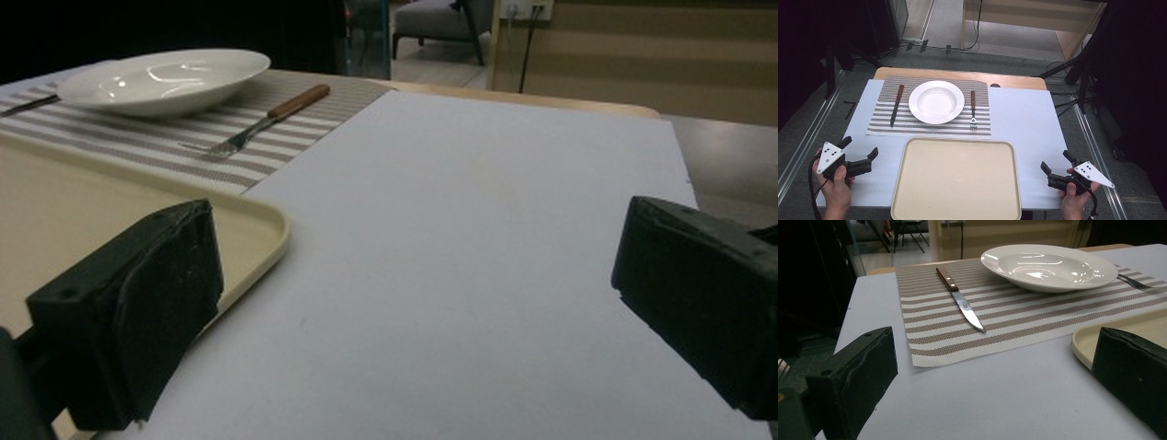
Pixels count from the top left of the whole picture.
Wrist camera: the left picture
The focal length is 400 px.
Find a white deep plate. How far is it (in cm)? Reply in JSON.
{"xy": [165, 79], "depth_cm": 49.4}
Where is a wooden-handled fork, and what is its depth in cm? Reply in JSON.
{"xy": [257, 123], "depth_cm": 38.7}
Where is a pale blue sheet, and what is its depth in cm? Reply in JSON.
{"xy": [478, 211], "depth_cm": 25.8}
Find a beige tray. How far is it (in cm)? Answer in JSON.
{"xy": [83, 206], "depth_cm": 27.2}
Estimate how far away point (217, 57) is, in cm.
50.8
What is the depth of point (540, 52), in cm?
140.7
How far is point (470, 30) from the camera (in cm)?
308.1
